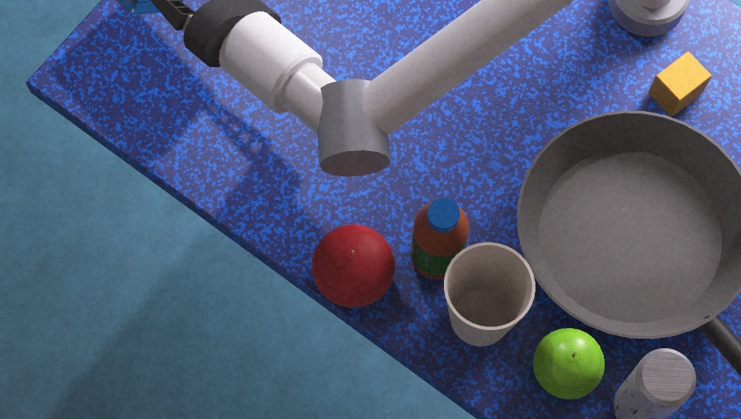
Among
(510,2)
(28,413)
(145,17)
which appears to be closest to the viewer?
(510,2)

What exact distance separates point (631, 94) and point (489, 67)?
0.499 ft

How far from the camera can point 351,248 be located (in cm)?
135.7

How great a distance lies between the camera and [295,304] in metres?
2.071

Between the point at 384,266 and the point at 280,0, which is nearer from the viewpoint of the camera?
the point at 384,266

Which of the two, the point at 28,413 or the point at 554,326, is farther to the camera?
the point at 28,413

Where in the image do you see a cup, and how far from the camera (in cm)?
[488, 291], 141.8 cm

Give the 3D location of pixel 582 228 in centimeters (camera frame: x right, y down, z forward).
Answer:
(21.6, 1.9, 144.1)

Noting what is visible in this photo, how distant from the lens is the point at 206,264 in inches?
82.31

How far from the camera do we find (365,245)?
53.55 inches

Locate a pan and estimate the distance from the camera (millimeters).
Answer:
(636, 227), 1442 millimeters

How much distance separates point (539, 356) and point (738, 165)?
1.026ft

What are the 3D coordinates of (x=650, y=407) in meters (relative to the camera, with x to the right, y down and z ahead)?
(0.251, 0.178, 1.270)

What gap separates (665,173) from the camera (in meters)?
1.462

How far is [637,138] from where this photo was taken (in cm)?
146.0

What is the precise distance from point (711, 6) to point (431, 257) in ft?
1.455

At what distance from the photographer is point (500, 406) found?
1383 mm

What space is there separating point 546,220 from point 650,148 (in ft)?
0.442

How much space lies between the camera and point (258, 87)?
1281mm
